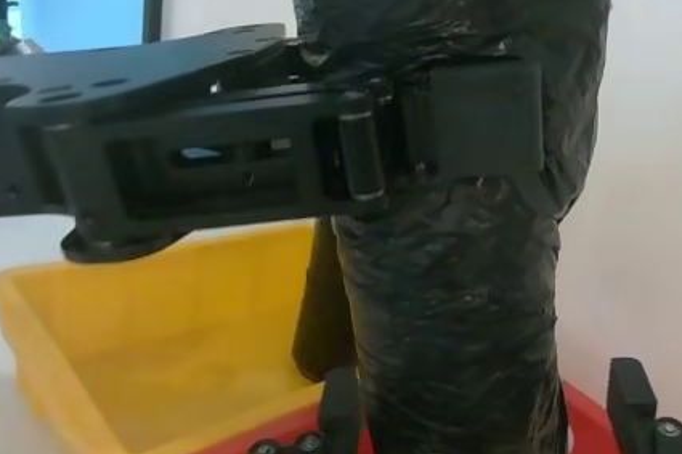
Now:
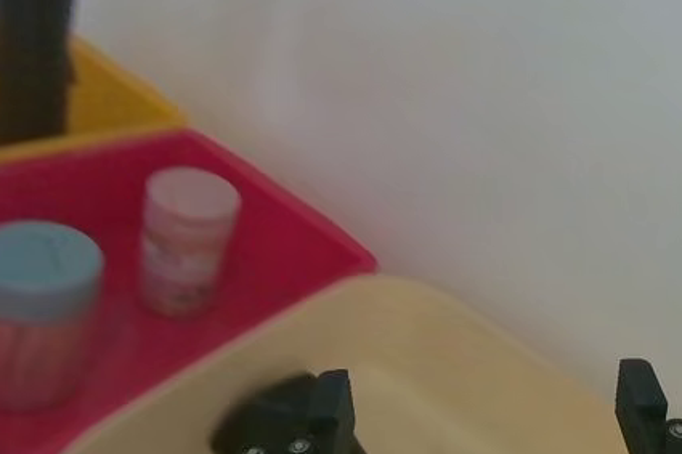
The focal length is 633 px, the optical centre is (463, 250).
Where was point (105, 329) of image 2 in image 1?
out of view
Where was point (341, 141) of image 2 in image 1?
[641, 352]
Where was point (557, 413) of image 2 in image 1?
out of view
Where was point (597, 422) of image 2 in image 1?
out of view
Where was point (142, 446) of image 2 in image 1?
out of view
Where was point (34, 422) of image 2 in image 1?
out of view
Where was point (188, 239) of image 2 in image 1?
out of view
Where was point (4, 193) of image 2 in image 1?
hidden
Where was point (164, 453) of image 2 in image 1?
out of view
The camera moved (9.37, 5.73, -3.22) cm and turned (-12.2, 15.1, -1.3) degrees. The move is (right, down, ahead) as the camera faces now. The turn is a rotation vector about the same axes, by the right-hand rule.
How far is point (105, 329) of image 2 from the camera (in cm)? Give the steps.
Match in image 1: out of view, so can't triangulate
Depth by eye ≈ 35.4 cm
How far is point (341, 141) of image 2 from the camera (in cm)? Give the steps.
Match in image 1: (641, 352)
Lens distortion: small
Without the rotation = (641, 352) rotated by (12.2, -15.1, 1.3) degrees = (467, 216)
Parallax in x = 467 - 341 = 126 px
Pixels from centre = 467 - 463 = 4 px
Depth = (focal length × move right - pixels from centre × move ahead) / parallax = (633 × 9.37 - 4 × (-3.22)) / 126 = (5931.21 - (-12.88)) / 126 = 5944.09 / 126 = 47.2 cm
